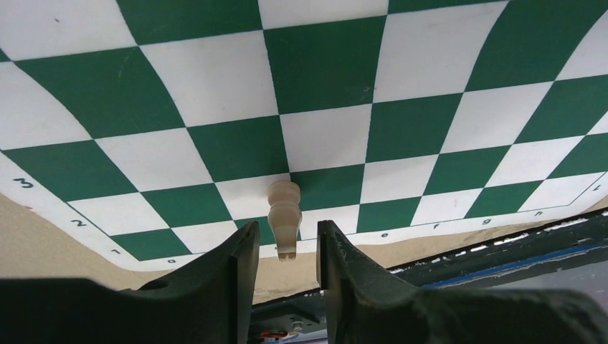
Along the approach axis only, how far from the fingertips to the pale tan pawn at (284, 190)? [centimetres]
1.5
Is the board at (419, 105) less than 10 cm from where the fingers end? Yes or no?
Yes
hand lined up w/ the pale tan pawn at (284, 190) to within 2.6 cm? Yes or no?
Yes
